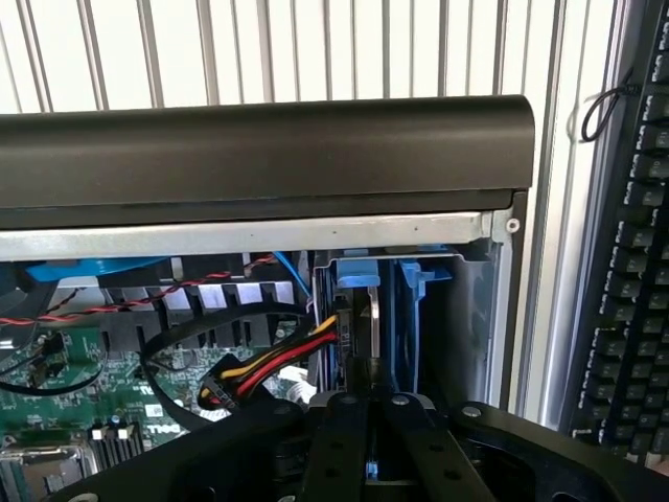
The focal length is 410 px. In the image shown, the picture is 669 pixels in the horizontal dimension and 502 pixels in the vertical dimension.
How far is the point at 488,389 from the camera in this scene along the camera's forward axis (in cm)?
16.6

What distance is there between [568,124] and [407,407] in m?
0.28

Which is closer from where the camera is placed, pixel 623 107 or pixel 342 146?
pixel 342 146

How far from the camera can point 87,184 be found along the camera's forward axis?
0.446 ft

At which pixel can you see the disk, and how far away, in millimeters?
(373, 325), 172 millimeters

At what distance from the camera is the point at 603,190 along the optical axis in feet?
1.02

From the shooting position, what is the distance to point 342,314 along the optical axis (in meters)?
0.17

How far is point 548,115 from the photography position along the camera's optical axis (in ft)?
0.98

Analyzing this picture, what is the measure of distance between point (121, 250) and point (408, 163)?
10.3 centimetres

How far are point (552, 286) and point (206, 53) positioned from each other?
12.65 inches

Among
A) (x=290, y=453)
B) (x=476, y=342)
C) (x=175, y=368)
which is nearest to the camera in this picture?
(x=290, y=453)

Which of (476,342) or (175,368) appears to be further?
(175,368)

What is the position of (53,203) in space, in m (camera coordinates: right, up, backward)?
(-0.095, 0.018, -0.137)

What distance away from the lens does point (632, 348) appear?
0.32 metres

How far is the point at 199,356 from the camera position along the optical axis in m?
0.32

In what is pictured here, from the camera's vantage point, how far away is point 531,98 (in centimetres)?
29.6

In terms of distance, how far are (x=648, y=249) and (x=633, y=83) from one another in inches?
4.62

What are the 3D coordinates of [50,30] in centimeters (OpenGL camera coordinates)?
(-19.6, 15.5, -28.1)
